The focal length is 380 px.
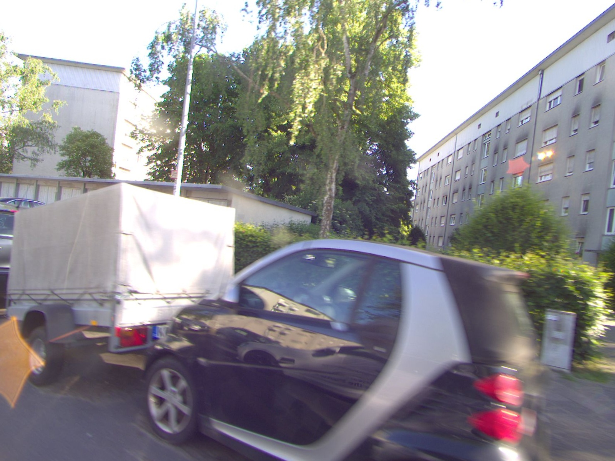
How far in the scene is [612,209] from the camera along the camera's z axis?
21.3 m

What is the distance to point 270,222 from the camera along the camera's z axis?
1752 cm

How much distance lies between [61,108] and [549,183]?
48.4 metres

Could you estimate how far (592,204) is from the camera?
22278 mm

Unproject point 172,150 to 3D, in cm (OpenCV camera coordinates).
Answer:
(-1084, -621, 3118)

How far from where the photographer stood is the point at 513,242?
20.6 feet

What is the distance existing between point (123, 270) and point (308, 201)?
18668mm

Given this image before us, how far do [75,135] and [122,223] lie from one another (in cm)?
3801

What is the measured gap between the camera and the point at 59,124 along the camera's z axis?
142ft

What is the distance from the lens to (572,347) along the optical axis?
4864 millimetres

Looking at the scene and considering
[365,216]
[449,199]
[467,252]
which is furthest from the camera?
[449,199]

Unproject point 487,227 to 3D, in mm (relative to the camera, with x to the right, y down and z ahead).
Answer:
(3257, -52, 6735)

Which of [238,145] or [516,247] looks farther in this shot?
[238,145]

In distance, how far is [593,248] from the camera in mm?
21692

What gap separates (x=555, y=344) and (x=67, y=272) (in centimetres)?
579

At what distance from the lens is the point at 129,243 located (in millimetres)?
3114

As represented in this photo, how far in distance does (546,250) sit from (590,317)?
140 cm

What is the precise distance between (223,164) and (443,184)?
31571mm

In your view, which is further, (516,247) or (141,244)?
(516,247)

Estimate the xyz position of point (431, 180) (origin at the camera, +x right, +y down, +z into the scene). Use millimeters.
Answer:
(19446, -7572, 58796)

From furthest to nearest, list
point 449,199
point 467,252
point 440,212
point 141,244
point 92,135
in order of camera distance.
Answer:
point 440,212 > point 449,199 > point 92,135 > point 467,252 > point 141,244

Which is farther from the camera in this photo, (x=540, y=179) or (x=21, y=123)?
(x=21, y=123)

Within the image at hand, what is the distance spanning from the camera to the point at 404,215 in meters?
31.4
